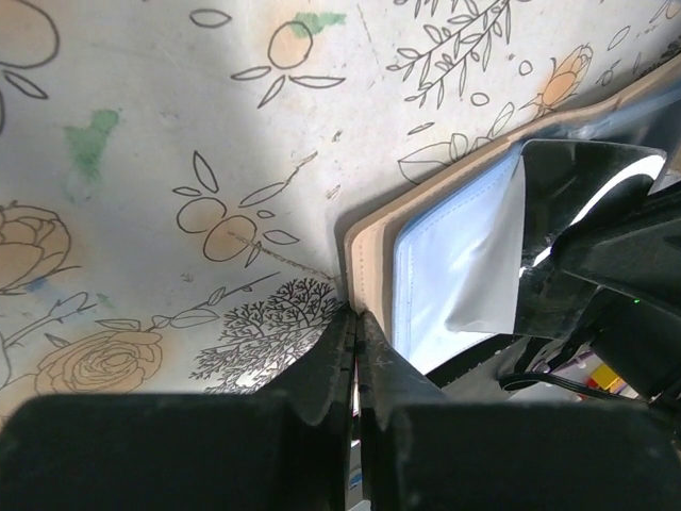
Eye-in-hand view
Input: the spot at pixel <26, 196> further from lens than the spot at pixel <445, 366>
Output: no
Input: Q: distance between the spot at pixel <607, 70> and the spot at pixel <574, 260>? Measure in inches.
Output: 2.5 in
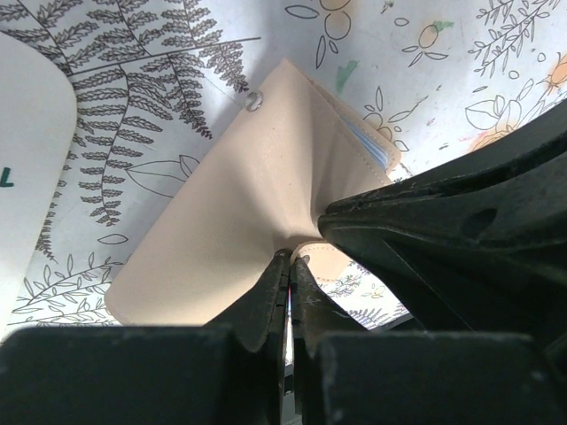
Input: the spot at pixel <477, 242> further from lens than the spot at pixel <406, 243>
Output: no
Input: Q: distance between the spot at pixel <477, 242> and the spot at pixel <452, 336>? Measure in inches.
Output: 1.8 in
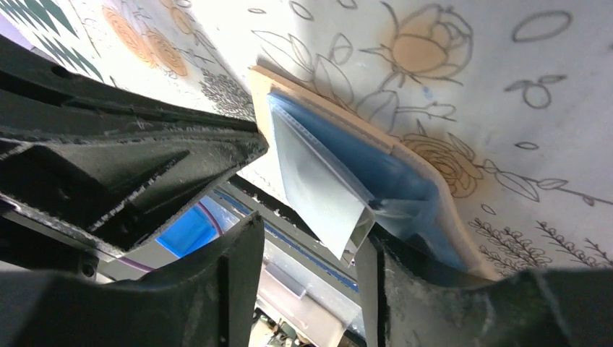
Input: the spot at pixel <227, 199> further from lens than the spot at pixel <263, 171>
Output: yes
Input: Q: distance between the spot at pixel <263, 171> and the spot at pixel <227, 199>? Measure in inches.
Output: 6.8 in
